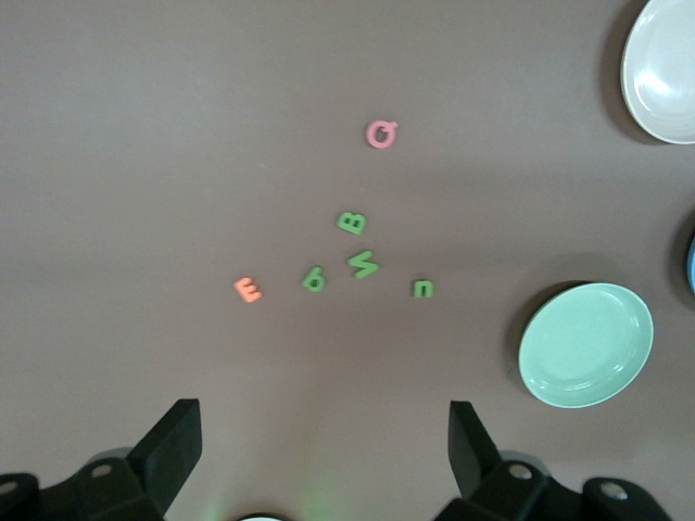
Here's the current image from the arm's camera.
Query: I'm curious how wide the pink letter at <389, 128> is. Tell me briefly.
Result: Just about 1.4 inches.
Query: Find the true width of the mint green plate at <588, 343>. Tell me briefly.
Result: Around 7.9 inches across.
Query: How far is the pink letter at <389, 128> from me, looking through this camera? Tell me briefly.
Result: Its depth is about 20.0 inches.
